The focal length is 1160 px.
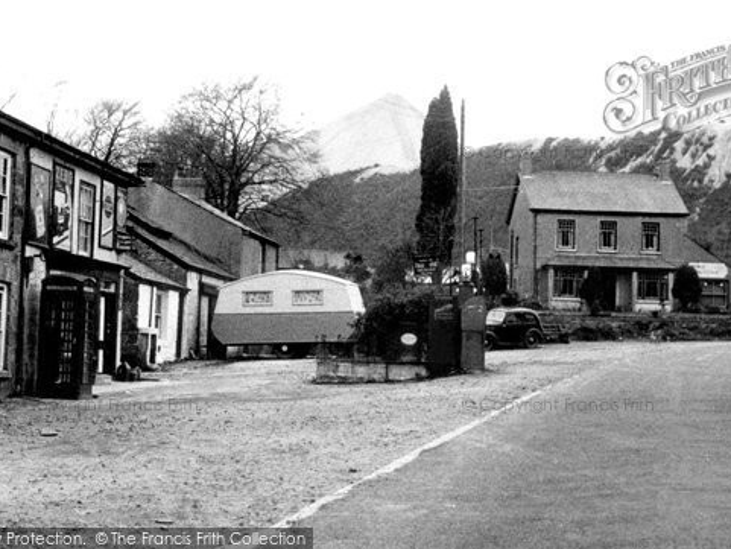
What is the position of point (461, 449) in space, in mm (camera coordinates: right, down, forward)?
(1125, 2054, 13627)

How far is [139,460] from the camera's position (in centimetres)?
1341

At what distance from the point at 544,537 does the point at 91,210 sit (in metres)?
22.3

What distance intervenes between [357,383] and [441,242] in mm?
32656

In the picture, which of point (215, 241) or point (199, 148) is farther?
point (199, 148)

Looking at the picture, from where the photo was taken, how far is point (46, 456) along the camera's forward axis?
13.6m

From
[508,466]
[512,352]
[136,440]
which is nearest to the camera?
[508,466]

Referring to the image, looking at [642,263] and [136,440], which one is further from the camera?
[642,263]

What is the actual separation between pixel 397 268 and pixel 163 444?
39439 millimetres

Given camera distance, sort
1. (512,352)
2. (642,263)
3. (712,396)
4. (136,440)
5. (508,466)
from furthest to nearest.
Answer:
(642,263) → (512,352) → (712,396) → (136,440) → (508,466)

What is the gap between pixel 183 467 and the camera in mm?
12819

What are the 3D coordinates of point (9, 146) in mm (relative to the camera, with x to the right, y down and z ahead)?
(-7175, -2576, 23315)

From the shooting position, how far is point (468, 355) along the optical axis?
29617 mm

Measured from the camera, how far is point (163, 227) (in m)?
50.6

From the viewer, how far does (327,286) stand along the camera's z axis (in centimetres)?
4143

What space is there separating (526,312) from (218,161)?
2852 cm

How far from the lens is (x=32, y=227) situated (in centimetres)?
2428

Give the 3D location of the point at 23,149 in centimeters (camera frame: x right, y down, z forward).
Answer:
(-713, -260, 2408)

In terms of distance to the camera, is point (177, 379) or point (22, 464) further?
point (177, 379)

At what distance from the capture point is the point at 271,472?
12.5 metres

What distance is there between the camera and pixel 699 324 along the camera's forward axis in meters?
55.7

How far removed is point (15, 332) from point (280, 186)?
4551 cm

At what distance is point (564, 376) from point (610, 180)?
43.0 metres
